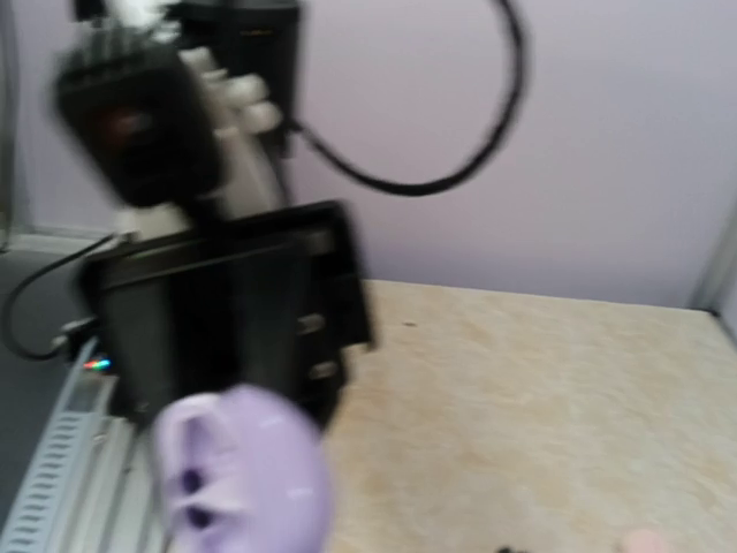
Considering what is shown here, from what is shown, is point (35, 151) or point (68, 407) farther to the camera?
point (35, 151)

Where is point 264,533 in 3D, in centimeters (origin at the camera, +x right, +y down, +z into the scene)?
(-2.1, 5.4, 11.7)

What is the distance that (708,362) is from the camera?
2.363ft

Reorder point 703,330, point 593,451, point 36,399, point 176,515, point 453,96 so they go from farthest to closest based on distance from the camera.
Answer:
point 703,330 > point 453,96 > point 593,451 > point 36,399 > point 176,515

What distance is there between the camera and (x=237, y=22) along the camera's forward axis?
21.2cm

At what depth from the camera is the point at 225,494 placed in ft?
0.41

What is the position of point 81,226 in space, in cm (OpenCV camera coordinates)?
(-38.8, -7.0, 76.3)

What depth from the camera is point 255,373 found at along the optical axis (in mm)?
155

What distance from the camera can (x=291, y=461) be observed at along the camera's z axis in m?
0.12

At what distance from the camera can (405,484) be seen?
1.670 feet

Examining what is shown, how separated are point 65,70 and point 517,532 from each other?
0.49 meters

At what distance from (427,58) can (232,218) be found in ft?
1.73

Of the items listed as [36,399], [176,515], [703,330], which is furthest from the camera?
[703,330]

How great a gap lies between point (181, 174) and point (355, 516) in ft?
1.30

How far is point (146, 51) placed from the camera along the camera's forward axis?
127 mm

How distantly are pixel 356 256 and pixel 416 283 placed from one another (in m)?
0.65

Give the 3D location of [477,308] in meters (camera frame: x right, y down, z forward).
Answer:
(0.148, 0.040, 0.749)

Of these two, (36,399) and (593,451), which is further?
(593,451)

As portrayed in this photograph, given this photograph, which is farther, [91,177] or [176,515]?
[91,177]

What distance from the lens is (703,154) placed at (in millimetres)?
742

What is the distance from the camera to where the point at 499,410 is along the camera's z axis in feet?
1.97

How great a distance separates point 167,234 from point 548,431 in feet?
1.63

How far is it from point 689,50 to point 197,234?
2.322ft
